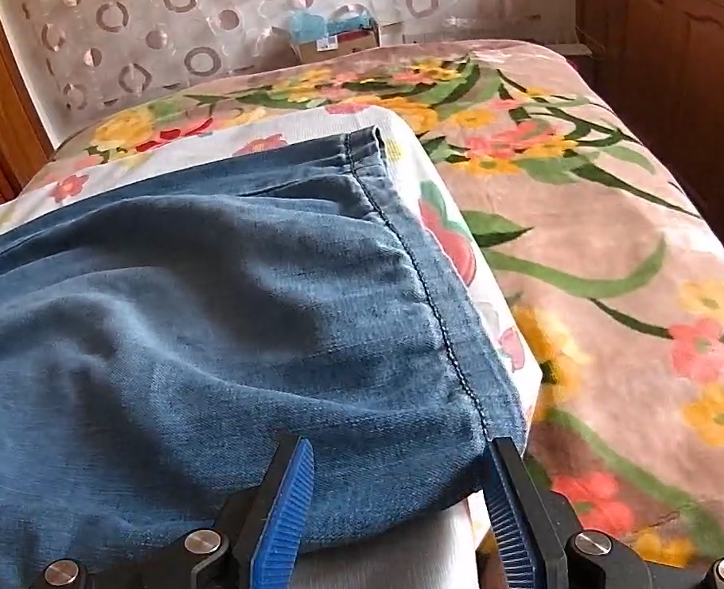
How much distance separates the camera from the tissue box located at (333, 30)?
approximately 1594 mm
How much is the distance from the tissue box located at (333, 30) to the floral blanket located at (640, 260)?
approximately 1482 mm
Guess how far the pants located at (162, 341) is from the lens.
approximately 187 mm
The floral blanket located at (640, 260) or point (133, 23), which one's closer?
the floral blanket located at (640, 260)
